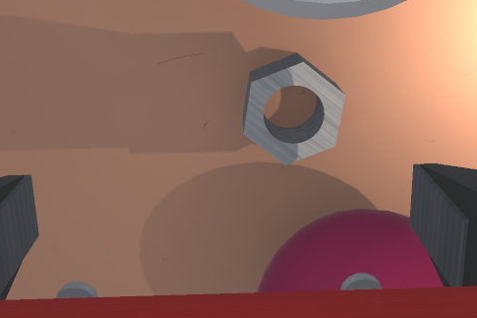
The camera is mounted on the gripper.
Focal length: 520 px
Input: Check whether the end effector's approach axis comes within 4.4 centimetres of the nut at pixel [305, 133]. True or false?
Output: true
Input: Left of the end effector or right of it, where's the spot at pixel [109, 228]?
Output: left
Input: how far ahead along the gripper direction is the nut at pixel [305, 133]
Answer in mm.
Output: 37 millimetres
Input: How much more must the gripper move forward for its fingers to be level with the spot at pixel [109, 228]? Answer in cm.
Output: 4.6 centimetres
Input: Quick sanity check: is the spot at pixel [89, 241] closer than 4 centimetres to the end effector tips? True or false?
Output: false
